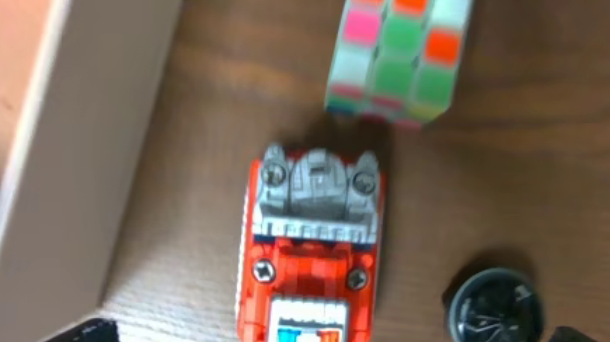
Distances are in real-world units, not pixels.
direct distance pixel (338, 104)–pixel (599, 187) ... 16.2 cm
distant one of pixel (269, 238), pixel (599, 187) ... pixel (599, 187)
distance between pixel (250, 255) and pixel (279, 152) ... 4.8 cm
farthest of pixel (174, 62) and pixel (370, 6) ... pixel (174, 62)
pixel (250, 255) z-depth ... 20.2 cm
